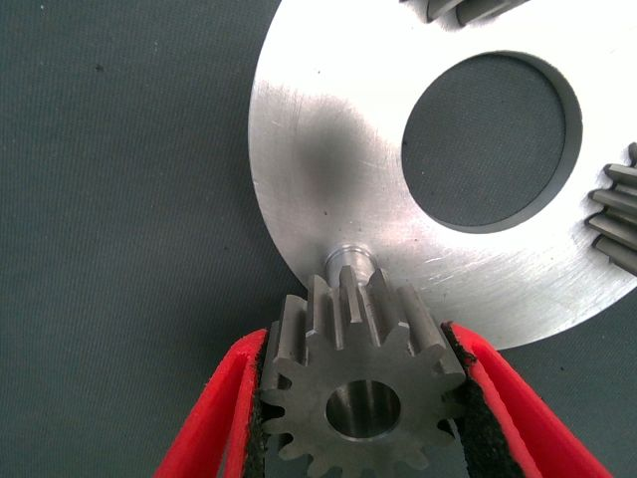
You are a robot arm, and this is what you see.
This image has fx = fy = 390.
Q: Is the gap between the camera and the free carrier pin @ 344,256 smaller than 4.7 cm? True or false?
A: False.
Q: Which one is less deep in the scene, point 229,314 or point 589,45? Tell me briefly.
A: The nearer one is point 589,45.
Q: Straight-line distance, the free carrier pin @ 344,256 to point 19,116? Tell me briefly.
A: approx 10.2 cm
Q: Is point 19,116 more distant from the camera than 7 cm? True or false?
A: True.
